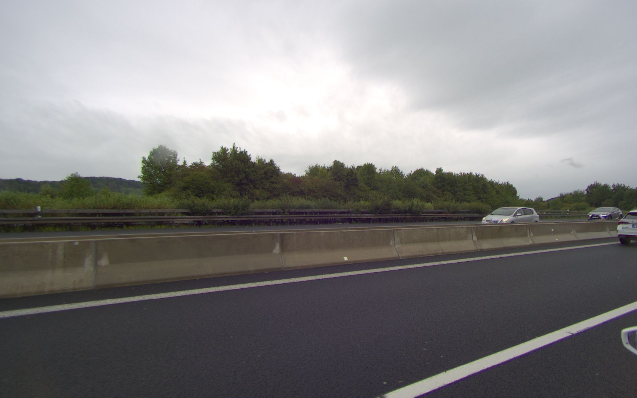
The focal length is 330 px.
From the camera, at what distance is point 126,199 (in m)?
19.5

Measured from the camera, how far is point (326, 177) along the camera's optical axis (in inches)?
2477

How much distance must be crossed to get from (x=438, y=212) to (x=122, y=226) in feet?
88.9

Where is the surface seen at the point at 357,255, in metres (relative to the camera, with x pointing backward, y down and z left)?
(-8.40, 1.35, -0.94)

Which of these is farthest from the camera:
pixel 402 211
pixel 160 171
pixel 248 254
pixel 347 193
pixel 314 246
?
pixel 347 193

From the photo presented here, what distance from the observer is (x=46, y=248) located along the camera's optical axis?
5.40m

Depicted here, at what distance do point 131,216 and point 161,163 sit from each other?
3428cm

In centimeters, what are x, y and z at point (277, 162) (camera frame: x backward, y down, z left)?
(-5389, -612, 716)

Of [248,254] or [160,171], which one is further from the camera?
[160,171]

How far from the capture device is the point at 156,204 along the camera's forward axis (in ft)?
66.9

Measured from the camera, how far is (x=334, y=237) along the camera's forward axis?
8285mm

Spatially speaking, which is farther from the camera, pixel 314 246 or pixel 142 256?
pixel 314 246

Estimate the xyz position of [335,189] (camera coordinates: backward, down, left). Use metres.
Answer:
(-57.51, -2.06, -2.60)

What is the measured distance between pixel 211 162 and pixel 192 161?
6.53m

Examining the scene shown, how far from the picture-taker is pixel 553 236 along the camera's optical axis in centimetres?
1345

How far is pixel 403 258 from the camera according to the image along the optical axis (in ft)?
29.1

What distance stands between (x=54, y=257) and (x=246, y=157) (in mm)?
45130

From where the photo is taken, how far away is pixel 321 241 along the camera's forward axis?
8.07 meters

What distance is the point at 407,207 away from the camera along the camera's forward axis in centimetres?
3071

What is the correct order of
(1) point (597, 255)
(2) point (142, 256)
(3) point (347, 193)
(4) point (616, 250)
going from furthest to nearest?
(3) point (347, 193) → (4) point (616, 250) → (1) point (597, 255) → (2) point (142, 256)

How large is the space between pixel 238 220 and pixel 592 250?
20.7 m

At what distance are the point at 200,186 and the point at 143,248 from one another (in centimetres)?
4047

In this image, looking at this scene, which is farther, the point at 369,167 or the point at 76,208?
the point at 369,167
